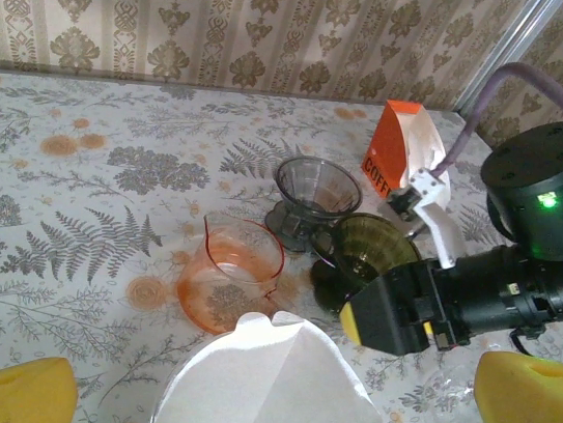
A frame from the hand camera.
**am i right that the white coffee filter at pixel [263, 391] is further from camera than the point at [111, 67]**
No

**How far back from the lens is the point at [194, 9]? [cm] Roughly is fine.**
63 centimeters

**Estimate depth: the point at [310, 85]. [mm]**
811 millimeters

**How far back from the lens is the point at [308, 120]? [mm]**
725 millimeters

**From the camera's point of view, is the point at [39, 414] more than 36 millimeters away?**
Yes

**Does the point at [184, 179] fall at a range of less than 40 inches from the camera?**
Yes

